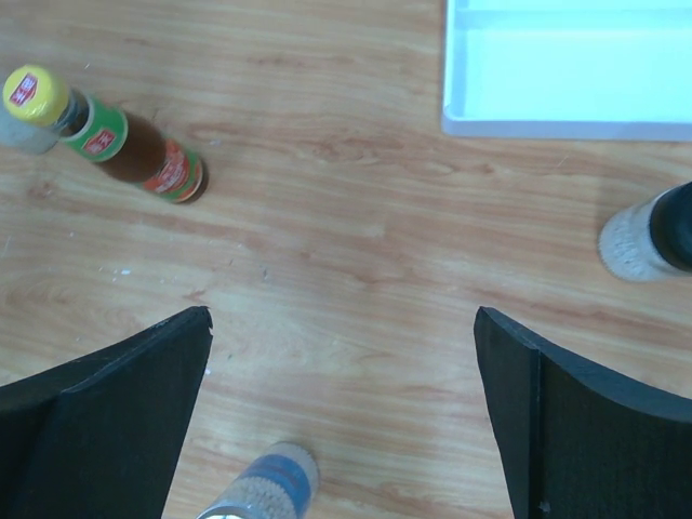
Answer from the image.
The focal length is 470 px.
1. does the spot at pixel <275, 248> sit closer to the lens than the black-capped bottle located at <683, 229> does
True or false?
false
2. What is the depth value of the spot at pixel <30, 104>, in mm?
approximately 265 millimetres
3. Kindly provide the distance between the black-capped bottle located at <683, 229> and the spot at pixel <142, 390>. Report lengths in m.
approximately 0.326 metres
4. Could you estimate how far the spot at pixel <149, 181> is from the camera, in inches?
approximately 14.8 inches
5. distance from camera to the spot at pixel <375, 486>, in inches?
approximately 15.8 inches
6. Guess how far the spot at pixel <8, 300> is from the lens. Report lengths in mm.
approximately 465 millimetres
